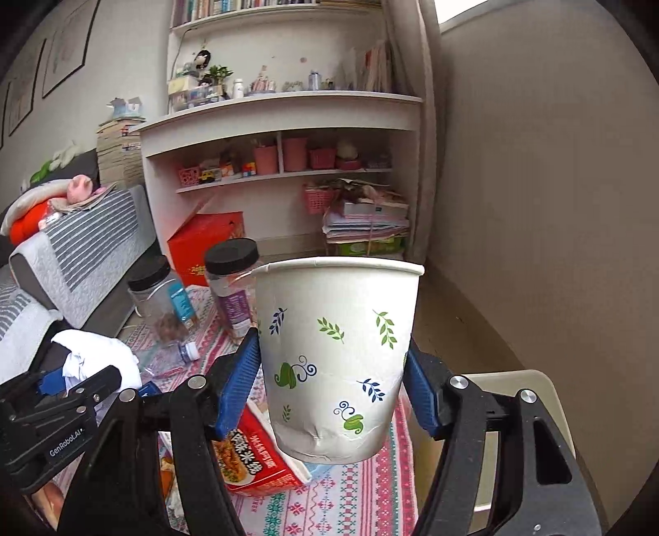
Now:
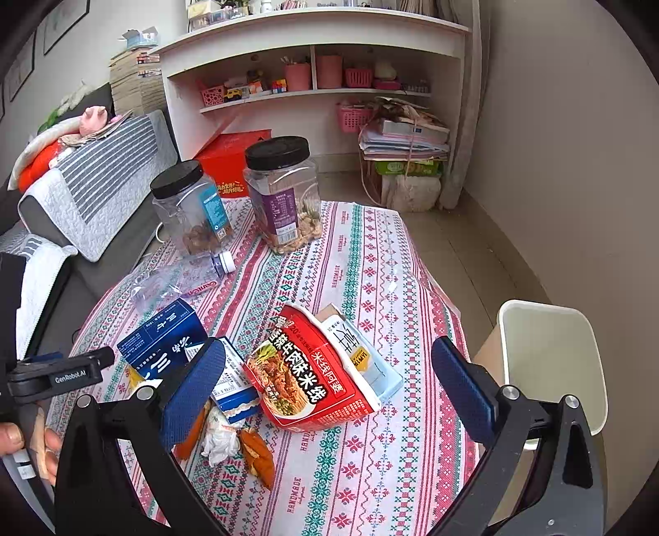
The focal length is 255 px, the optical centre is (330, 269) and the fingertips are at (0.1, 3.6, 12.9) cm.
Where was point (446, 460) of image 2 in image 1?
[383, 524]
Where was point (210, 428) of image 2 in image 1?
[175, 487]
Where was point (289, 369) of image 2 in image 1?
[233, 447]
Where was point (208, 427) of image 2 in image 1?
[174, 486]
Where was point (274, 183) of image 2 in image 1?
[228, 286]
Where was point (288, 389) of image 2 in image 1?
[232, 462]
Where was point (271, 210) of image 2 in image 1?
[226, 309]
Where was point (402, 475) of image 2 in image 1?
[341, 535]
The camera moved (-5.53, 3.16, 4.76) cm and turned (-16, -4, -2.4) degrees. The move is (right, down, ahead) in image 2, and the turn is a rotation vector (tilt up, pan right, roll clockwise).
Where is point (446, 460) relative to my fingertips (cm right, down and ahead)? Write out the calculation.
Match in image 1: (383, 524)
Lens distortion: too large to triangulate
Depth by eye ~ 18.2 cm
Right of the camera ~ 11.7 cm
Down from the camera ~ 19.2 cm
Offset = (right, down, depth) - fingertips = (11.7, 19.2, 18.2) - (0.1, 3.6, 12.9) = (11.6, 15.6, 5.3) cm
Between the fingers? no
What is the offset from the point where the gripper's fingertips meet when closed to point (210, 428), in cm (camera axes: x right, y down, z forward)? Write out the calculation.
Match in image 1: (175, 487)
Lens distortion: too large to triangulate
Depth by eye ~ 18.9 cm
Right of the camera ~ -11.5 cm
Down from the camera ~ 15.3 cm
Offset = (right, down, depth) - fingertips = (-11.5, 15.3, 18.9) - (0.1, 3.6, 12.9) = (-11.6, 11.7, 6.0) cm
Between the fingers? no
